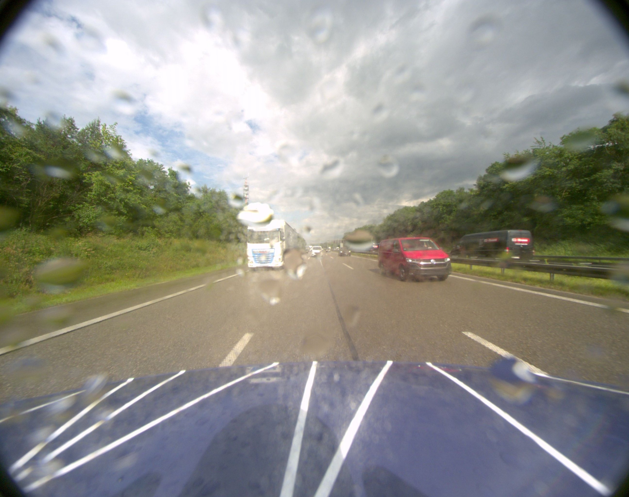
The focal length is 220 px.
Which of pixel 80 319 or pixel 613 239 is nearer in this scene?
pixel 80 319

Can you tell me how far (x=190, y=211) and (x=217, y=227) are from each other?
553cm

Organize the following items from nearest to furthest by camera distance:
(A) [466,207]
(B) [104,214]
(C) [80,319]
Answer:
(C) [80,319] < (B) [104,214] < (A) [466,207]

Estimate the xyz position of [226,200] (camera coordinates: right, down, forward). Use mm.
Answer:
(-19811, -11224, 49055)

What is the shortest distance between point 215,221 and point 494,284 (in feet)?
124

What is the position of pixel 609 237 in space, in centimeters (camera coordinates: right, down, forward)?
(3504, -161, 2635)

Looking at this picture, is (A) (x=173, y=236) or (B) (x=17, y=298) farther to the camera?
(A) (x=173, y=236)

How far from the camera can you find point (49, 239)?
12566 millimetres

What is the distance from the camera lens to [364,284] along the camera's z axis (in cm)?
996

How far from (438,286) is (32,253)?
60.0 ft

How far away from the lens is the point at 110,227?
57.3 ft

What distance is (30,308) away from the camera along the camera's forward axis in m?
8.01

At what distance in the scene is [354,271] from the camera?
49.5 feet

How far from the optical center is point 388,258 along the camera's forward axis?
11.2 m

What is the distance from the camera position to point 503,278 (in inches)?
368

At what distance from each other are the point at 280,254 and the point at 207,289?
22.3 ft

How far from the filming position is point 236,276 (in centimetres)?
1395

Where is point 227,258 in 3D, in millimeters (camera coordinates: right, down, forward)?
(-11385, 931, 28654)

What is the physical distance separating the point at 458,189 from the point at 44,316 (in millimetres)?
85655

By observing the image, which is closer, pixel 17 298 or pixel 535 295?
pixel 535 295

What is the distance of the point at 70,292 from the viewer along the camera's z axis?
32.7ft

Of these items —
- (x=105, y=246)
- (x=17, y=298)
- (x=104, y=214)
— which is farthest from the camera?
(x=104, y=214)

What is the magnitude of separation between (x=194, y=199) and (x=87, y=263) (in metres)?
34.5
